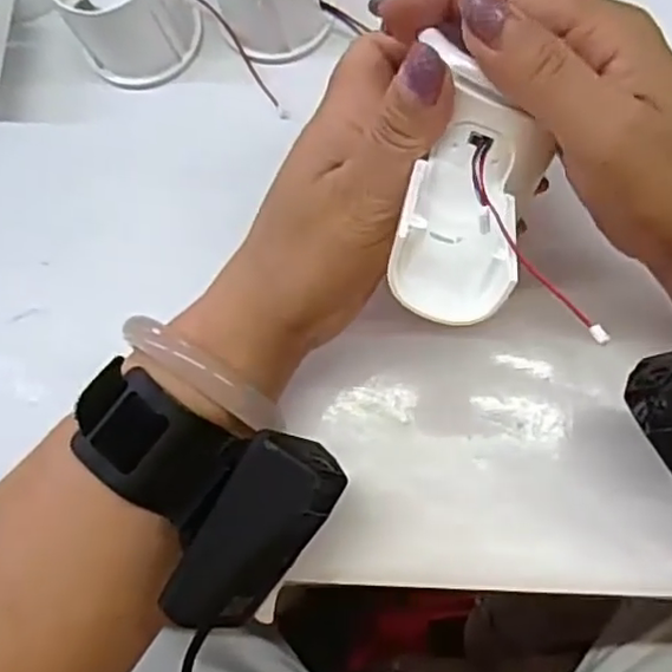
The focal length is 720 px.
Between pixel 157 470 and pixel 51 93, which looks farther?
pixel 51 93

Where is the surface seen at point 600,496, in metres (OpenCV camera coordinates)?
(0.108, 0.065, 0.288)

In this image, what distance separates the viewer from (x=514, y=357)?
0.308 metres

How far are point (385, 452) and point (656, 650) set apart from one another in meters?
0.245

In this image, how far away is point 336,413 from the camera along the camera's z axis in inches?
12.04

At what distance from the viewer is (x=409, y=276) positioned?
0.216m

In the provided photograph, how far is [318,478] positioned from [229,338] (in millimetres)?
57

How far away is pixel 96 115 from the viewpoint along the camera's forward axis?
36.1 cm

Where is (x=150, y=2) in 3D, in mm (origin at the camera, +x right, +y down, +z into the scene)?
(-82, -149, 328)

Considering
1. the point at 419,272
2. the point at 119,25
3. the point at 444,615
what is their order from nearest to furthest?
the point at 419,272
the point at 119,25
the point at 444,615

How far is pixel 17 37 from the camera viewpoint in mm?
377

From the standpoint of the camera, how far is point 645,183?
0.665ft

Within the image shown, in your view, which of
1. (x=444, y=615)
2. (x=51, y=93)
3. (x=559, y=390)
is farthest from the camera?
(x=444, y=615)

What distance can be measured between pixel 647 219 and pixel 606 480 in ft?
0.402

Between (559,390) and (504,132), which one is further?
(559,390)

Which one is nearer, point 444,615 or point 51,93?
point 51,93

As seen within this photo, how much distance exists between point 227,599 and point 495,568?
4.17 inches

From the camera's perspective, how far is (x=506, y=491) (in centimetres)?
29.3

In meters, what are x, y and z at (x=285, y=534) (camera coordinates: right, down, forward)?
(-0.016, 0.064, 0.243)

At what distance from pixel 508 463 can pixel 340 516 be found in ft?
0.234

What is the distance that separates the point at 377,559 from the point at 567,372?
0.110m

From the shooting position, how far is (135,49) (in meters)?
0.345

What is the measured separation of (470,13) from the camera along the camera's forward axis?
7.86 inches
